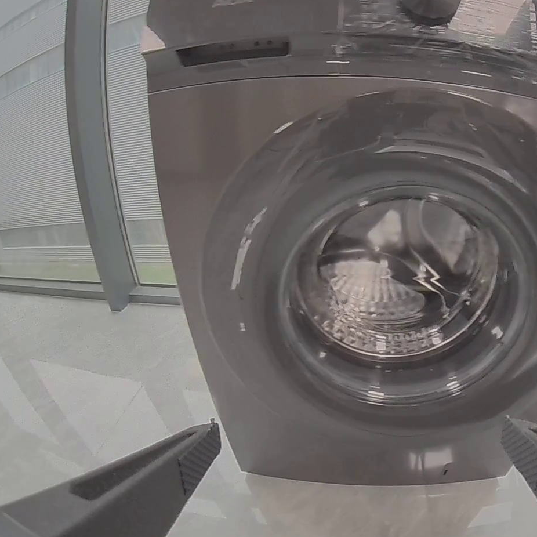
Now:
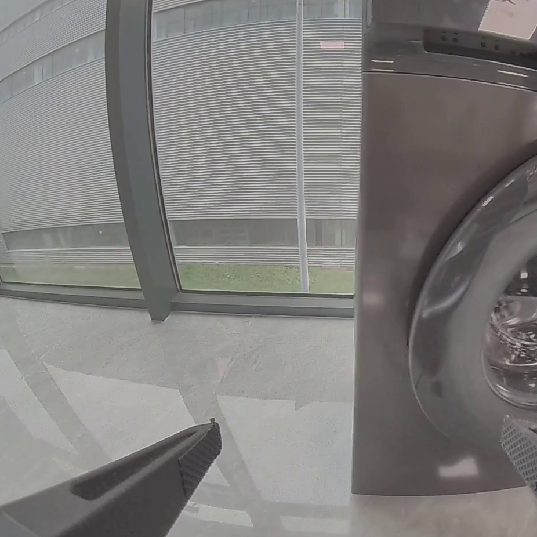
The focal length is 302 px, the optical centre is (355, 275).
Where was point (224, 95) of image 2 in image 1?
hidden
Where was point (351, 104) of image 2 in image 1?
hidden
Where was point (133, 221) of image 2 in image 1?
[91, 221]
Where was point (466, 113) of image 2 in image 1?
[219, 112]
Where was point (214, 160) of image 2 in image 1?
hidden
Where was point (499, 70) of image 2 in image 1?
[249, 65]
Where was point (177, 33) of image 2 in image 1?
[129, 47]
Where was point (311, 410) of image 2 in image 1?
hidden
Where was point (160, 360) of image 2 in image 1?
[111, 346]
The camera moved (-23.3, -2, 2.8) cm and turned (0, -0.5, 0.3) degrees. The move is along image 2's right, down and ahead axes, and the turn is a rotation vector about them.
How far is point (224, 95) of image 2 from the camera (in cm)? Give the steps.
Same point in image 1: hidden, so can't triangulate
Estimated depth ≈ 87.7 cm
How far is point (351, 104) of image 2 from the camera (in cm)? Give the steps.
Same point in image 1: hidden, so can't triangulate
Estimated depth ≈ 89.3 cm
